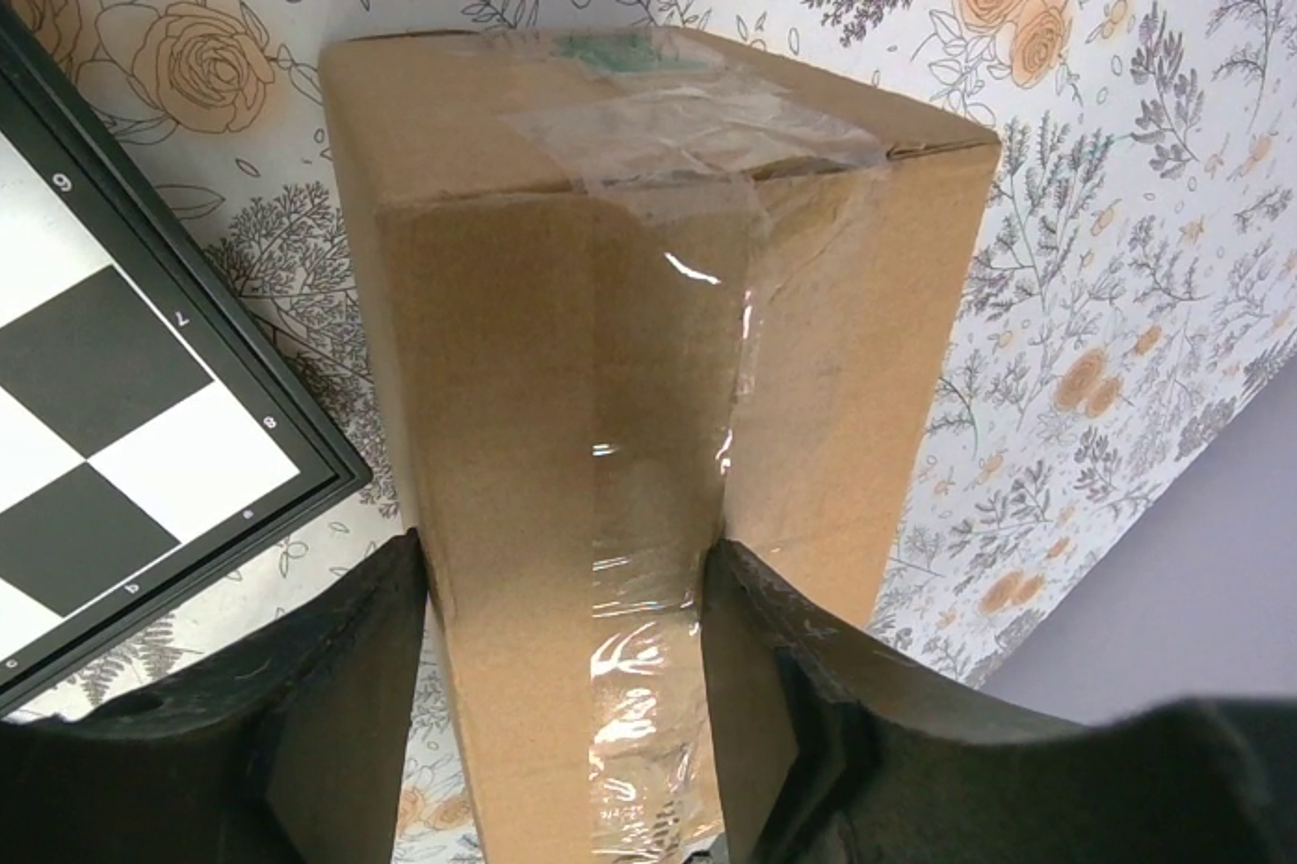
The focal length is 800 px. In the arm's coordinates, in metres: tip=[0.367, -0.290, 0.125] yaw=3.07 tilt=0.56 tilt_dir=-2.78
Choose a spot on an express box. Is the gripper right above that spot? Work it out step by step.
Express box: pixel (630, 372)
Where the gripper would land: (573, 554)
Offset right in the picture: about 0.003 m
Offset up in the picture: about 0.045 m
Picture right, in the arm's axes = (cos(yaw), sin(yaw)) = (cos(3.07), sin(3.07)) = (-0.997, 0.072)
Picture up, in the arm's axes = (-sin(yaw), cos(yaw)) = (-0.072, -0.997)
Move = offset right * picture right + offset up * picture up = 0.003 * (-0.997, 0.072) + 0.045 * (-0.072, -0.997) = (-0.006, -0.045) m
Goal = tip + move = (0.367, -0.290) + (-0.006, -0.045) = (0.361, -0.335) m
Distance to move = sqrt((-0.006)^2 + (-0.045)^2) = 0.045 m
Lined up (within 0.02 m)? 0.045 >= 0.02, so no
